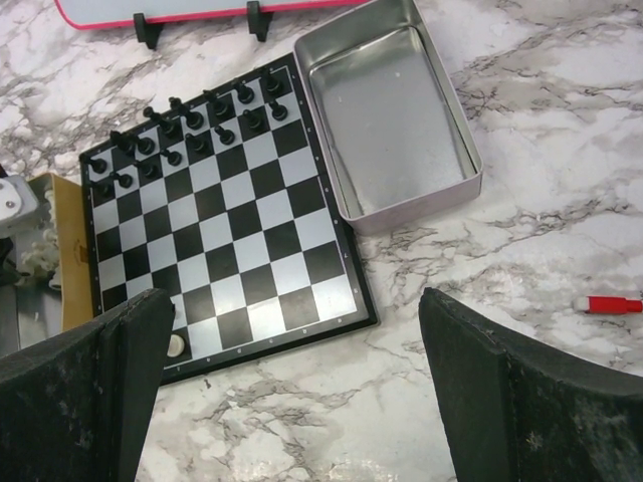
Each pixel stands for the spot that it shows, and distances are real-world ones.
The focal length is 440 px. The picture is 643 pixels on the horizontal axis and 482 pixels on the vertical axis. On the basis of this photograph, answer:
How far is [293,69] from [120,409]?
1.274ft

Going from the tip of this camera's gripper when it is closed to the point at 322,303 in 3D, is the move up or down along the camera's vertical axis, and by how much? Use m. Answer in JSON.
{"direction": "down", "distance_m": 0.033}

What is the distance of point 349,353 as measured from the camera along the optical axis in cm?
36.8

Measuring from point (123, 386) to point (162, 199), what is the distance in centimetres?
36.2

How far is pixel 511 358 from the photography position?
0.280 feet

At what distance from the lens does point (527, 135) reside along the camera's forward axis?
36.6 cm

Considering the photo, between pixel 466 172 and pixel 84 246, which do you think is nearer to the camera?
pixel 466 172

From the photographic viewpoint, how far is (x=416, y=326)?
357 mm

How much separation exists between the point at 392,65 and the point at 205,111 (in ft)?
0.64

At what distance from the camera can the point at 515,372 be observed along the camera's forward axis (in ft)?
0.27

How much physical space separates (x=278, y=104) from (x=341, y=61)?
77 millimetres

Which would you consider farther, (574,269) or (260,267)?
(260,267)

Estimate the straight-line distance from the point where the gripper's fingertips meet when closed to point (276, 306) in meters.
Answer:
0.23

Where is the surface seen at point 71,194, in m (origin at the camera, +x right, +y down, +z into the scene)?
(-0.276, -0.052, 0.471)

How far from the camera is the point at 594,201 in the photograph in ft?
1.11

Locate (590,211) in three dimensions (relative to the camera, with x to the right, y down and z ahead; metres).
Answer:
(0.206, -0.023, 0.338)

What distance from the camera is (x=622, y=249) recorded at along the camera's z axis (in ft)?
1.07

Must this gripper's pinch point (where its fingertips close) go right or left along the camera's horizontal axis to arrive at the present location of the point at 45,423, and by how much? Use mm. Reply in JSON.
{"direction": "left", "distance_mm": 41}

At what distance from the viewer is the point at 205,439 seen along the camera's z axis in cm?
38.8

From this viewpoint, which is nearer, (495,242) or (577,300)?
(577,300)

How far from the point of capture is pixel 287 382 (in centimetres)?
37.7

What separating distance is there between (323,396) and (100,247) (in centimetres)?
28.1

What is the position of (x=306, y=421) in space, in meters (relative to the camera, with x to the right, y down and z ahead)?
(-0.013, 0.152, 0.365)

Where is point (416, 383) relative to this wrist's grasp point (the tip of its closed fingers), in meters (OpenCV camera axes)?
(0.084, 0.093, 0.197)

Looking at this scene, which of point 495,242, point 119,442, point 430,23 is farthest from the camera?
point 430,23

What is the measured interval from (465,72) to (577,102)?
95 mm

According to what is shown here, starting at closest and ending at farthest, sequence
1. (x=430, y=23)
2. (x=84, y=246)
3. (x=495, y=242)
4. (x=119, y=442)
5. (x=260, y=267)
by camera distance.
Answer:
(x=119, y=442), (x=495, y=242), (x=260, y=267), (x=430, y=23), (x=84, y=246)
